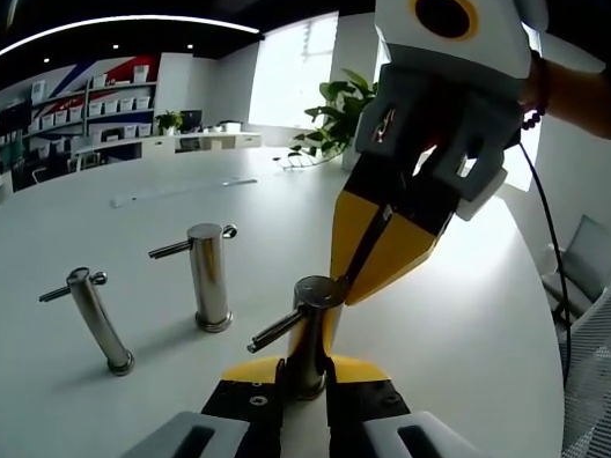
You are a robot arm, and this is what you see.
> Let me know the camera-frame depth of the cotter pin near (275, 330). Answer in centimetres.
7.6
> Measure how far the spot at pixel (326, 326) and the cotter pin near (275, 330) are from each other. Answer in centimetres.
2.2
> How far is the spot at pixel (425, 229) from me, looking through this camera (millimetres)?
93
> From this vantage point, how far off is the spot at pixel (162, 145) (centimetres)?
228.1
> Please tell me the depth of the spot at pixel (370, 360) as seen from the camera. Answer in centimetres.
13.3
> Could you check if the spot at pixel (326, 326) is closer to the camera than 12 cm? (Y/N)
Y
